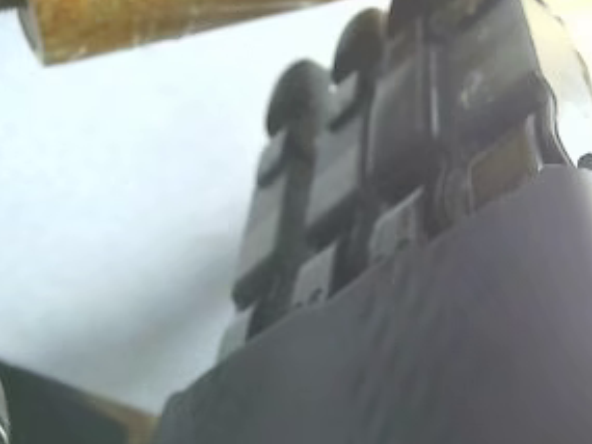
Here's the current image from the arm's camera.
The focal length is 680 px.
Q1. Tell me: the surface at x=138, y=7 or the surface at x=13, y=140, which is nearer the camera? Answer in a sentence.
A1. Comparing the surface at x=138, y=7 and the surface at x=13, y=140, the smaller distance from the camera belongs to the surface at x=138, y=7.

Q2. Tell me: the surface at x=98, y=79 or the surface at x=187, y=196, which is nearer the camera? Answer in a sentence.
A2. Comparing the surface at x=98, y=79 and the surface at x=187, y=196, the smaller distance from the camera belongs to the surface at x=98, y=79.

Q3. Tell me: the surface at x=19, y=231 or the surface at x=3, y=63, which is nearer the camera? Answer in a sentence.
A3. Comparing the surface at x=19, y=231 and the surface at x=3, y=63, the smaller distance from the camera belongs to the surface at x=3, y=63.

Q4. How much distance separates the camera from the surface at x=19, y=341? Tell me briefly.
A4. The surface at x=19, y=341 sits 441 mm from the camera.

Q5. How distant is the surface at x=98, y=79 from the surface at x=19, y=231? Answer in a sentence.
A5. The straight-line distance between the surface at x=19, y=231 and the surface at x=98, y=79 is 106 mm.

